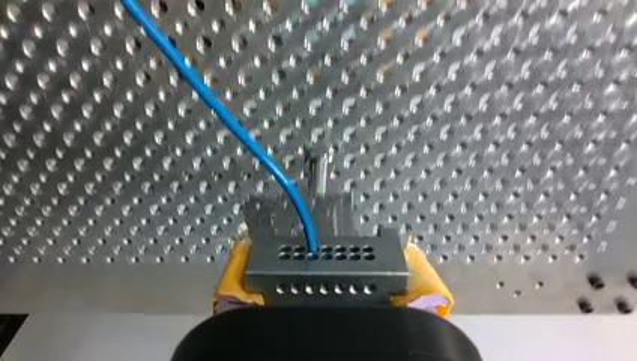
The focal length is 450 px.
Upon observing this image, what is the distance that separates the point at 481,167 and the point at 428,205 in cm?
4.3

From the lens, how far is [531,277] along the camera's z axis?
35.5cm

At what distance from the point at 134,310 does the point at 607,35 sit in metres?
0.40

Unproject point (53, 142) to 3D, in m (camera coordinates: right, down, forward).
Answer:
(-0.174, -0.033, 0.297)

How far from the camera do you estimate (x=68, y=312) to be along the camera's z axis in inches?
15.97

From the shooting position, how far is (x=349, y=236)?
127mm

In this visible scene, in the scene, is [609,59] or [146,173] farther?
[146,173]

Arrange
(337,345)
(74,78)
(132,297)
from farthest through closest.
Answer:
(132,297), (74,78), (337,345)

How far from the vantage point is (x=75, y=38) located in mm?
254

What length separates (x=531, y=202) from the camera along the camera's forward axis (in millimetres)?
311

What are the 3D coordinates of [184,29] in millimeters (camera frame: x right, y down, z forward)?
(-75, -90, 250)

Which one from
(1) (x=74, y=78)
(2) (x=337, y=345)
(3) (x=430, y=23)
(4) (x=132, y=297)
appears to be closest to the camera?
(2) (x=337, y=345)

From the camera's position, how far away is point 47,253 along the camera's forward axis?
361 mm

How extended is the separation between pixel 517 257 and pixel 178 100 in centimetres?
26.6

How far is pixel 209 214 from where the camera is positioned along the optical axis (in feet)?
1.08

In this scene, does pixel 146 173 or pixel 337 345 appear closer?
pixel 337 345

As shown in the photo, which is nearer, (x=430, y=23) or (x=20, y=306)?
(x=430, y=23)

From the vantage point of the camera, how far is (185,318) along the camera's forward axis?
439 mm

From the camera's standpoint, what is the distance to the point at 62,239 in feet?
1.15

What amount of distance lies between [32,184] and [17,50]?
0.330ft

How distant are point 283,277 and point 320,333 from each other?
34mm

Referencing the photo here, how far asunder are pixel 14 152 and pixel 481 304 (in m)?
0.37

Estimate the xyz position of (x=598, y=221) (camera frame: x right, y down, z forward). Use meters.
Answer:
(0.195, 0.020, 0.318)
